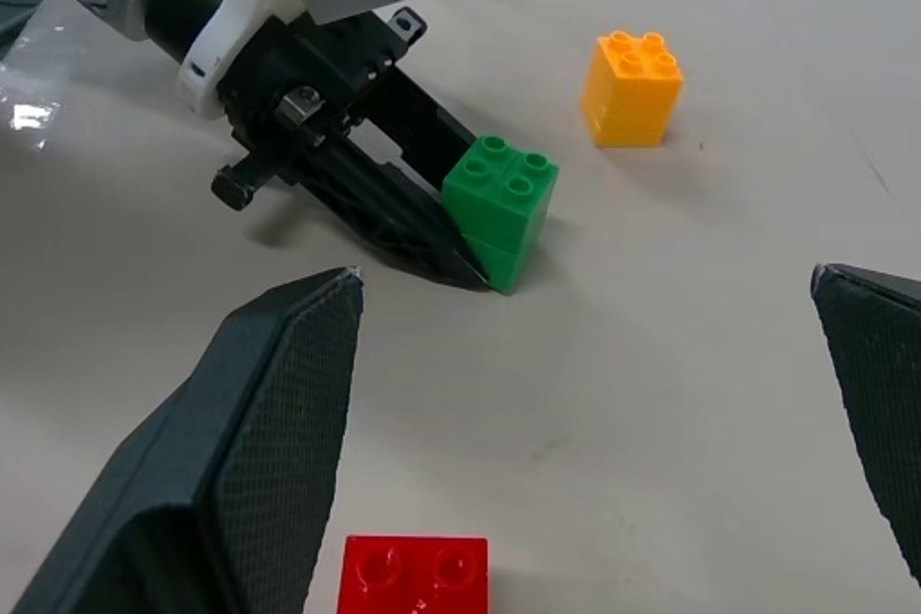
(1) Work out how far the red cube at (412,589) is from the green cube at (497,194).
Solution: approximately 12.2 centimetres
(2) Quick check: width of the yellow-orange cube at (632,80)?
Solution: approximately 3.9 centimetres
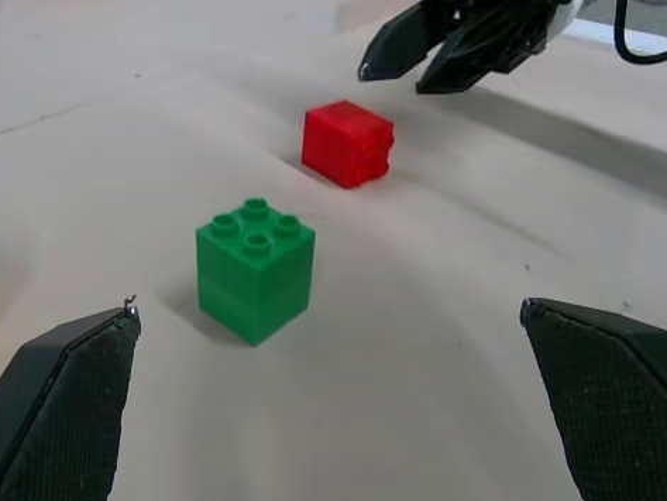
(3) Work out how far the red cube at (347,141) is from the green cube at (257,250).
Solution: approximately 12.3 centimetres
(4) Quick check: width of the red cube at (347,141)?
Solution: approximately 4.6 centimetres
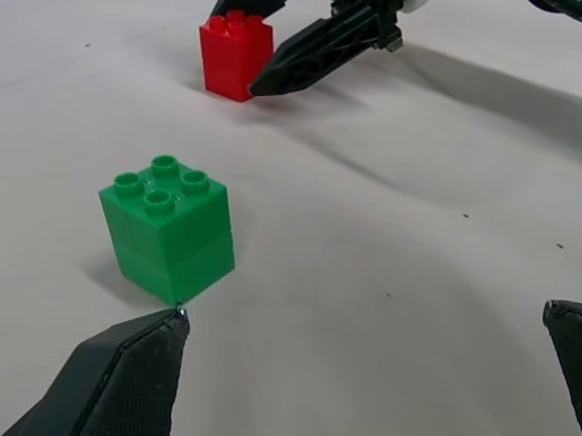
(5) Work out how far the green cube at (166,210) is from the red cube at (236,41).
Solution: approximately 16.1 centimetres
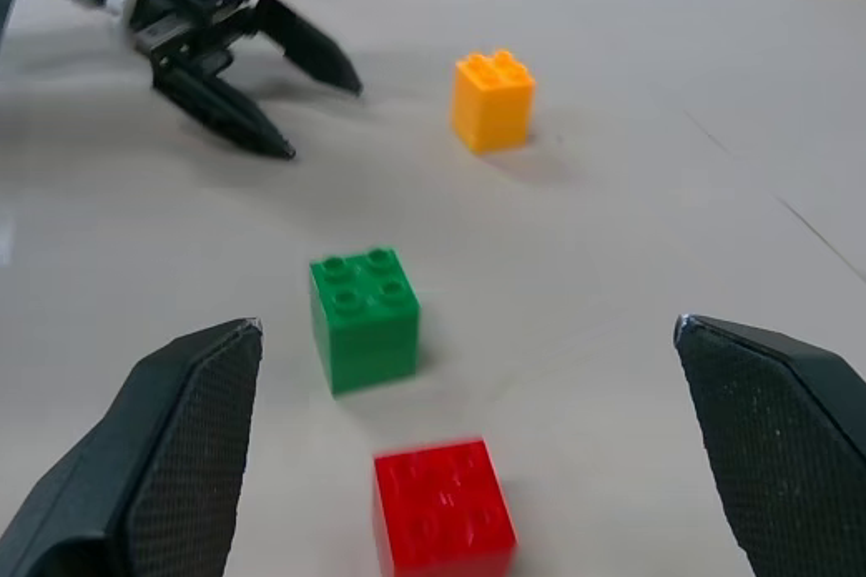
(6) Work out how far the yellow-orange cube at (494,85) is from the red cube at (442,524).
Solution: approximately 22.2 centimetres
